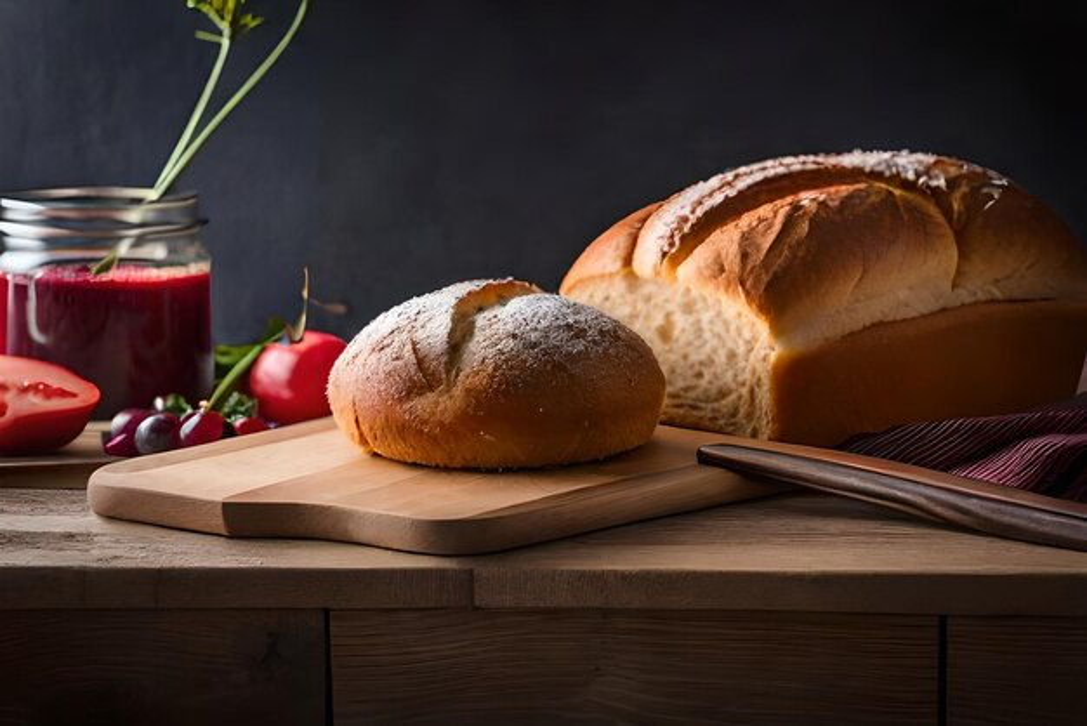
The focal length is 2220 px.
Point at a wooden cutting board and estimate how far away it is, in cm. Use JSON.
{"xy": [405, 492], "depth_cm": 86.9}
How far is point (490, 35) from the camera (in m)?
1.22
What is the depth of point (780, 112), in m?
1.21
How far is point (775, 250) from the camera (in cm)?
97.2
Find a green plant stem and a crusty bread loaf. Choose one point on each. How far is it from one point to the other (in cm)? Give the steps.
Green plant stem: at (198, 106), depth ≈ 111.4 cm
Crusty bread loaf: at (495, 381), depth ≈ 89.0 cm
Difference in the image plane ≈ 20.5 cm
Depth difference = 111.4 - 89.0 = 22.4 cm
Total distance = √(difference in the image plane² + depth difference²) = √(20.5² + 22.4²) = 30.4 cm
